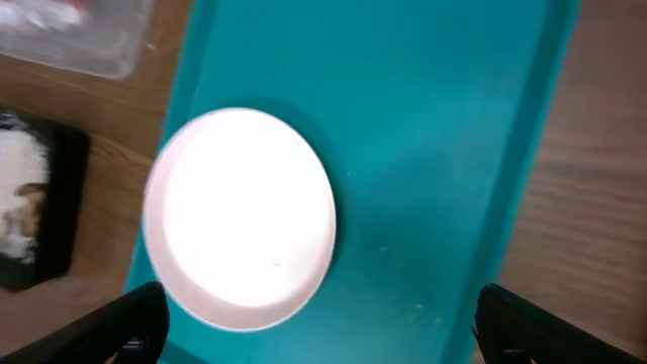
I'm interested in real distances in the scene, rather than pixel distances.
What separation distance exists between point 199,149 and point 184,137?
17mm

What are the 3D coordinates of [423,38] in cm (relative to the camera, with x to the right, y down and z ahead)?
(7.9, -10.8, 25.0)

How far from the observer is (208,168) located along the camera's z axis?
304 mm

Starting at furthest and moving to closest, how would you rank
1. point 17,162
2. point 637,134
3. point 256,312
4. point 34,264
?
point 17,162, point 34,264, point 256,312, point 637,134

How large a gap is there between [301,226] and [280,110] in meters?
0.102

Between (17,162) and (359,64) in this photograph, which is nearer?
(359,64)

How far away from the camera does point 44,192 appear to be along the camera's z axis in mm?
336

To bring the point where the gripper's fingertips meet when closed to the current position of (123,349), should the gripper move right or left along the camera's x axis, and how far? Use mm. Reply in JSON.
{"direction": "left", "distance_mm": 46}

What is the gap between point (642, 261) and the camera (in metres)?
0.206

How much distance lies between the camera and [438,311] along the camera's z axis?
0.794 feet

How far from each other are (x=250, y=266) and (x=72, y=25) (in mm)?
326

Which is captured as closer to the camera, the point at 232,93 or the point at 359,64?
the point at 359,64

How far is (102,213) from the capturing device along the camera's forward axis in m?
0.350

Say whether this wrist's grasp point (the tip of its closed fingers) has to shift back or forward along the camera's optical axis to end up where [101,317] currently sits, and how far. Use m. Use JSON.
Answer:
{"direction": "back", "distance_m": 0.025}

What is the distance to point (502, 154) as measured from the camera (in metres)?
0.230

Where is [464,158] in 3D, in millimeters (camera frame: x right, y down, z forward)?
(105, -16, 239)

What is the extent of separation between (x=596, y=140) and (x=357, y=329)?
0.711ft

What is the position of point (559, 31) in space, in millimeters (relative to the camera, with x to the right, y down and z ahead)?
(162, -101, 221)

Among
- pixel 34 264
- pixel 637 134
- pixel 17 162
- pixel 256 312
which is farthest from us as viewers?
pixel 17 162

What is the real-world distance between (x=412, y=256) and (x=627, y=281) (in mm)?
133

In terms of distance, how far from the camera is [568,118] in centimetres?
22.1

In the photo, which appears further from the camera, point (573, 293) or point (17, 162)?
point (17, 162)

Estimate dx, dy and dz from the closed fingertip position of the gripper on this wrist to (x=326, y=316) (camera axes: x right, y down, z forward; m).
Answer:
(0.005, 0.078, 0.175)

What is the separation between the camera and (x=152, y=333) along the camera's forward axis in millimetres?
87

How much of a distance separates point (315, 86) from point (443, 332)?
216mm

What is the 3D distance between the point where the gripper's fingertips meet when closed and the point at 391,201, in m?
0.171

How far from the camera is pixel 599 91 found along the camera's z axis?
0.707 feet
